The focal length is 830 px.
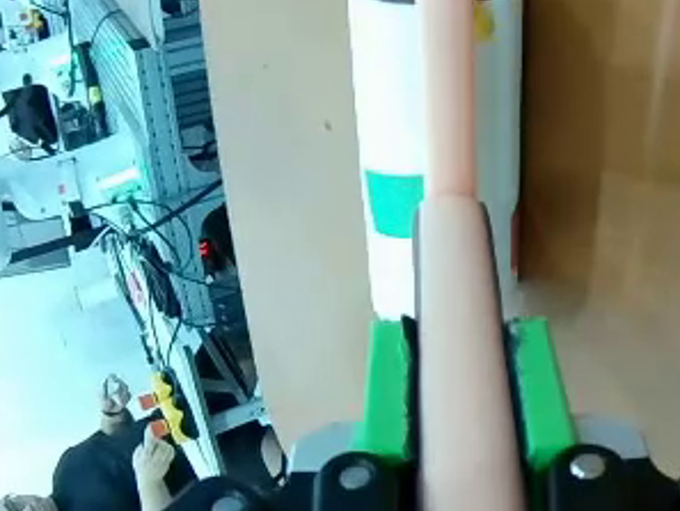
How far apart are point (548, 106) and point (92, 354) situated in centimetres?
364.4

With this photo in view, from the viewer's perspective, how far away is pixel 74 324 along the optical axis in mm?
3609

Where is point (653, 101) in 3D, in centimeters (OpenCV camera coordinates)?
(7.1, -3.5, 17.7)

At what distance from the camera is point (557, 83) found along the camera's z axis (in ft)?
0.68

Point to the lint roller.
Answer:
(433, 131)

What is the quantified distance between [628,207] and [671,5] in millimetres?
54

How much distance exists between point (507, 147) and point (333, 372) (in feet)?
0.93

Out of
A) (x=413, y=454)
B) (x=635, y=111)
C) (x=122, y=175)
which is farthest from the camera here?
(x=122, y=175)

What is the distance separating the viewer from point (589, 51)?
194mm

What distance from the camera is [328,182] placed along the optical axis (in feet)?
1.30

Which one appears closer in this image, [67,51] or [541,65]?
[541,65]

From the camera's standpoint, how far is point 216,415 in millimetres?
1892

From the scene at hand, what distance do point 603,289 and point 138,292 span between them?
184.4 cm

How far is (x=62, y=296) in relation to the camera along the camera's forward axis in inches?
141.01

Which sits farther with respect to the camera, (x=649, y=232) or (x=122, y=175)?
(x=122, y=175)

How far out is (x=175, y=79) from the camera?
140.5 centimetres

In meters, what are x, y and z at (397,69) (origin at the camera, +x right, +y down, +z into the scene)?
(0.013, -0.042, 0.187)

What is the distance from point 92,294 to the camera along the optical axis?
355.1 centimetres
